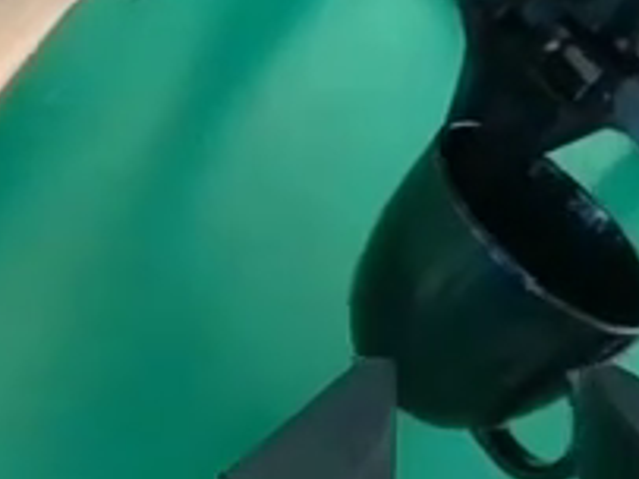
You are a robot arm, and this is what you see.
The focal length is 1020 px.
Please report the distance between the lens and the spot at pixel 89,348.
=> roughly 42.7 centimeters
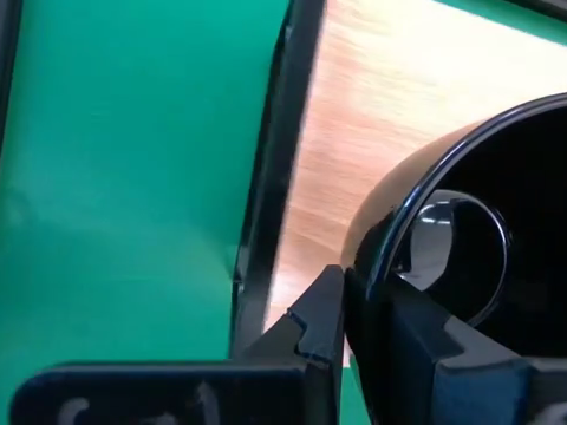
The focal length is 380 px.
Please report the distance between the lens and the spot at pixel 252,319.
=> roughly 18.3 centimeters
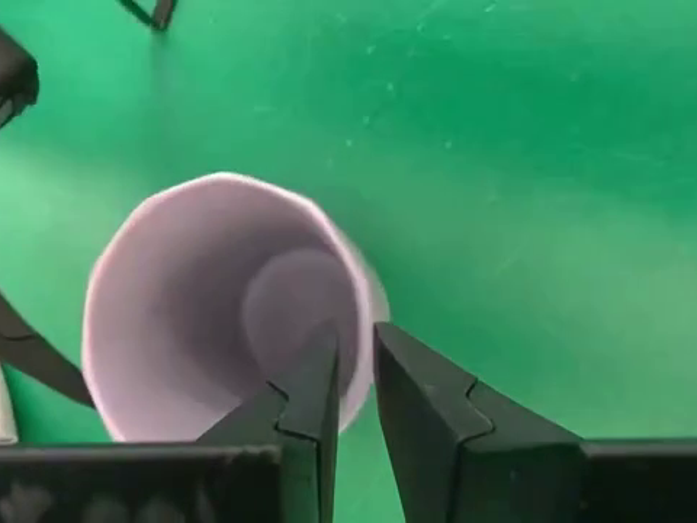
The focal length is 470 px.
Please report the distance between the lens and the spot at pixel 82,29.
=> roughly 26.6 centimeters
